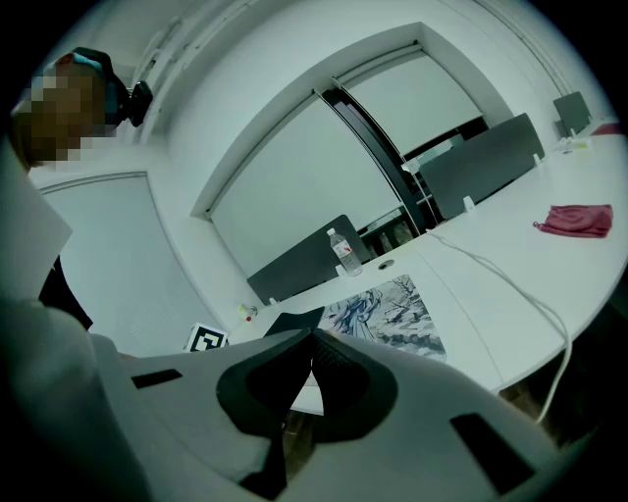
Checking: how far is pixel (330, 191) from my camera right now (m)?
I'd estimate 0.803 meters.
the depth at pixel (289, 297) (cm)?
The depth is 89.7 centimeters.
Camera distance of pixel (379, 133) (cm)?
Estimated at 68.8 centimeters.
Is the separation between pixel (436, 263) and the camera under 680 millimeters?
yes
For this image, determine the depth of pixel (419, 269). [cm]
About 37.5 centimeters.
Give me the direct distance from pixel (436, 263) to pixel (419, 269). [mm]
The distance is about 50 millimeters.
